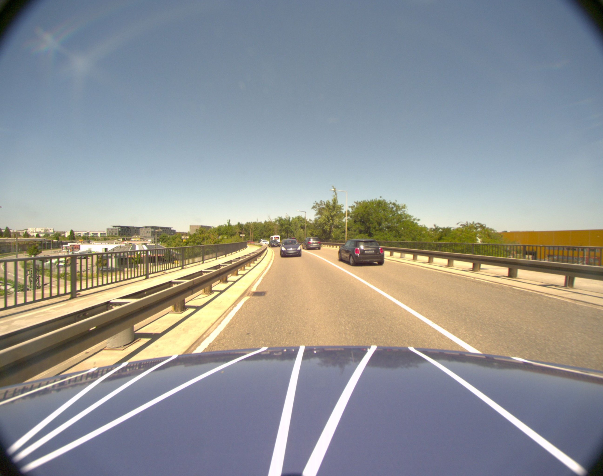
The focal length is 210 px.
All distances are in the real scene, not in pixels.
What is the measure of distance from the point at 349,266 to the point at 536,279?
699cm

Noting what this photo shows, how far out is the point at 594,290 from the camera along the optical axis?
5.64 metres

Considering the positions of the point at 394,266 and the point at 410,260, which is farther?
the point at 410,260

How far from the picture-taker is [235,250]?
66.9 ft

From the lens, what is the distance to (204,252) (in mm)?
12010

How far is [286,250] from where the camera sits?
16833 mm

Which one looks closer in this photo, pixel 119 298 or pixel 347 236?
pixel 119 298

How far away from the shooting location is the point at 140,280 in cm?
757

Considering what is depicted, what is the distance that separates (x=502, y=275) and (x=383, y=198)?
27897 mm

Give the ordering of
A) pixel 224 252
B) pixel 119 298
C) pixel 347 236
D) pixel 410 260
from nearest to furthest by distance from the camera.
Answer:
pixel 119 298
pixel 410 260
pixel 224 252
pixel 347 236

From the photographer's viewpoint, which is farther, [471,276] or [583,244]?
[583,244]

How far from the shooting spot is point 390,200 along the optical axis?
34.9 meters

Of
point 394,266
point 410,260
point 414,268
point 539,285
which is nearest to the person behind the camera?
point 539,285

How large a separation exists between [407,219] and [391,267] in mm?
26992

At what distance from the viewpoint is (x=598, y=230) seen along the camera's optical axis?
72322mm

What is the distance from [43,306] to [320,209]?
139 ft

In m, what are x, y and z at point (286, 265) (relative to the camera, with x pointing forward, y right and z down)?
(12.96, -1.01, 1.54)

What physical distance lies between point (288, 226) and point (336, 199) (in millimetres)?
21506

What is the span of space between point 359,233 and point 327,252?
43.9 ft

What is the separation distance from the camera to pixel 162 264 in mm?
8029

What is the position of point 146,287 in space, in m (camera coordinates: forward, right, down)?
(6.55, -4.83, 1.46)

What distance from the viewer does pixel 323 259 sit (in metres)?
15.5

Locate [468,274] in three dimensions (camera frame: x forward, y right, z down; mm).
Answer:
(8254, 6473, 1328)
